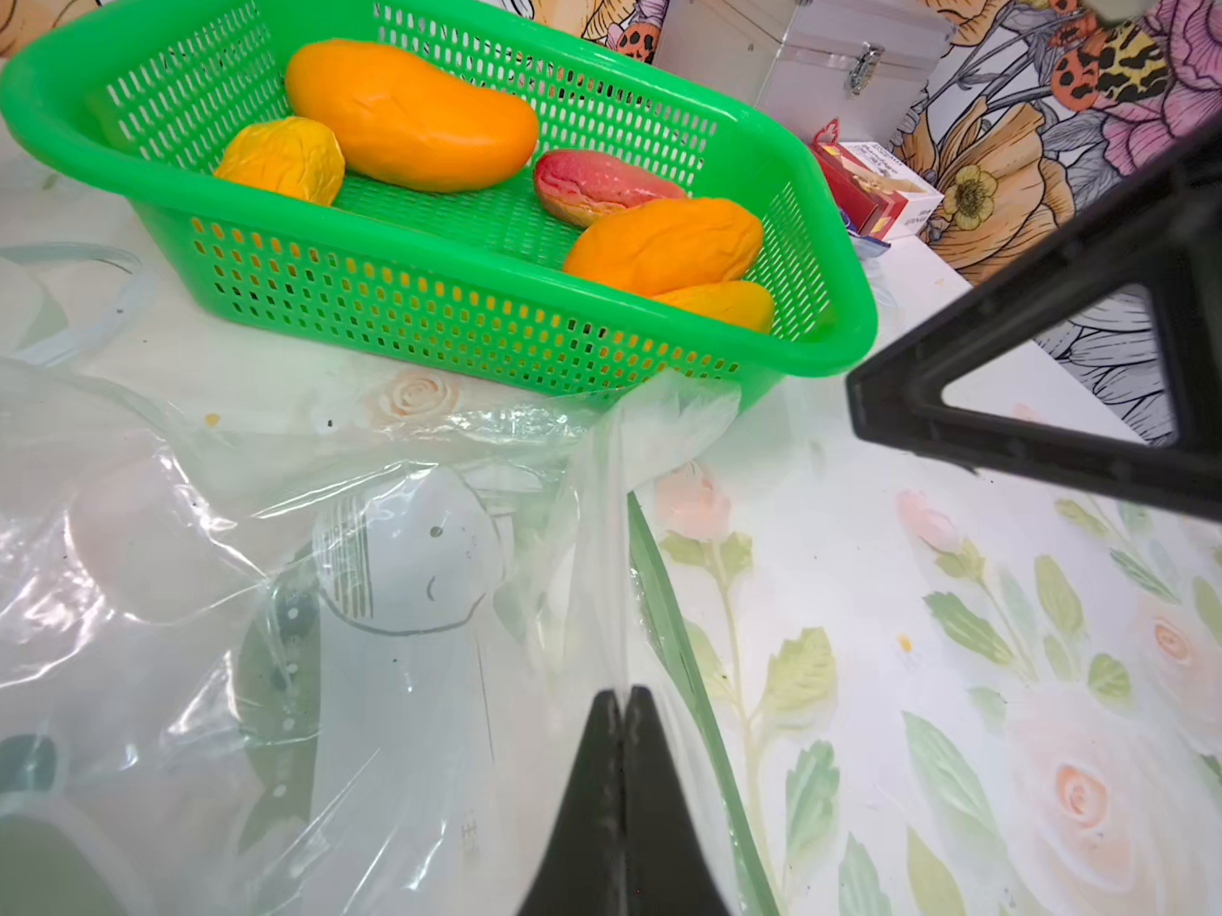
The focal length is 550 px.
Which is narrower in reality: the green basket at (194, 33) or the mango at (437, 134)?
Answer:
The mango.
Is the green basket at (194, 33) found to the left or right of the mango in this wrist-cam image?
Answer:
Left.
